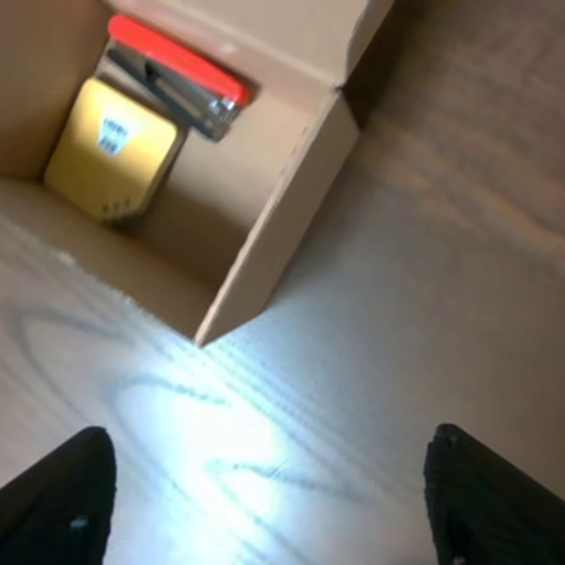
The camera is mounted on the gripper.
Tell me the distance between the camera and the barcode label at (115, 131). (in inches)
Roughly 13 in

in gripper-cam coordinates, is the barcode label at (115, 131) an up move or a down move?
Up

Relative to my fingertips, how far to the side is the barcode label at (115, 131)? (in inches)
4 in left

